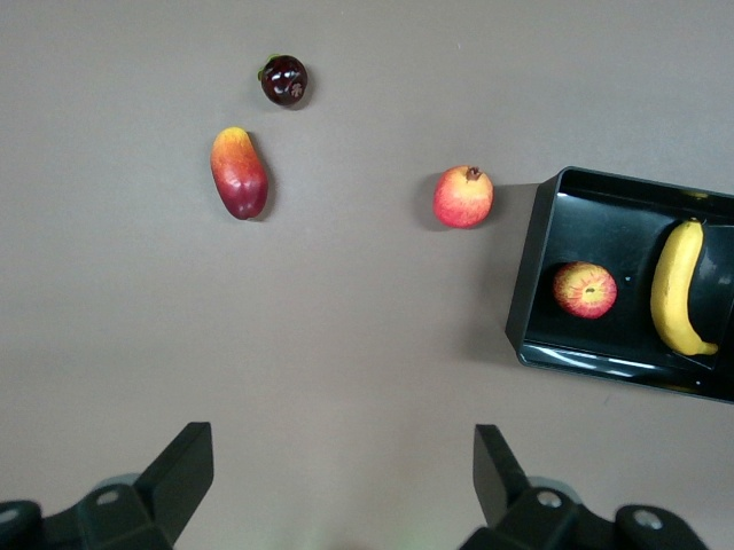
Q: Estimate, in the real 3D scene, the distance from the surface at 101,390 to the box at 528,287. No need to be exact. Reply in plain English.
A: I'd say 26 inches.
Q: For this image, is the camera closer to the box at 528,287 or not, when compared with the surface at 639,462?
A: Yes.
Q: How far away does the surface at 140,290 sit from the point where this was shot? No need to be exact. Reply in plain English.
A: I'd estimate 26 inches.
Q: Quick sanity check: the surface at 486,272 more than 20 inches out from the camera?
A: Yes.
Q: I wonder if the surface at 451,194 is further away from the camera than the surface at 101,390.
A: No.
